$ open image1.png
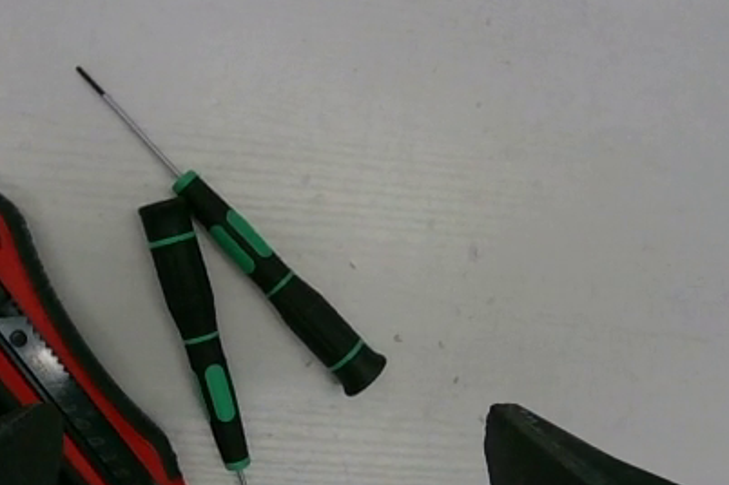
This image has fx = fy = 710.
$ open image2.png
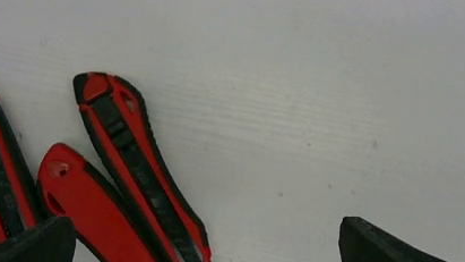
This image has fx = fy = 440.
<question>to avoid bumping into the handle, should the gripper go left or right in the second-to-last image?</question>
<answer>Right</answer>
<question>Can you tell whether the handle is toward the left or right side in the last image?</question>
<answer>Left</answer>
